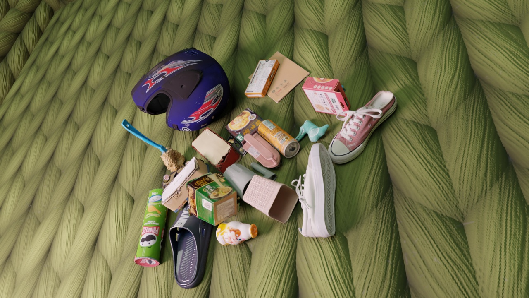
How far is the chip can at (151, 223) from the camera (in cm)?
117.0
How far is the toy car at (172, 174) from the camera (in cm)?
123.0
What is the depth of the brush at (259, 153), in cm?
111.9
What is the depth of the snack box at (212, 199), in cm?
104.4
